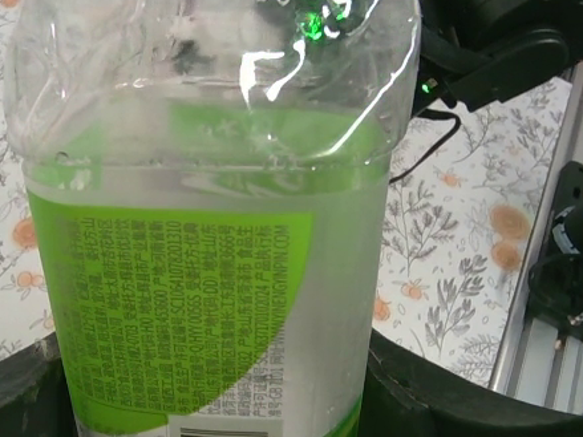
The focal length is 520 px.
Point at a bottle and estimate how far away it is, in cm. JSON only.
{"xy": [210, 75], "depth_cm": 6.6}
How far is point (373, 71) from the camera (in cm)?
6.9
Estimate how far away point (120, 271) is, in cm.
6.9
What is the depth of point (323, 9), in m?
0.068
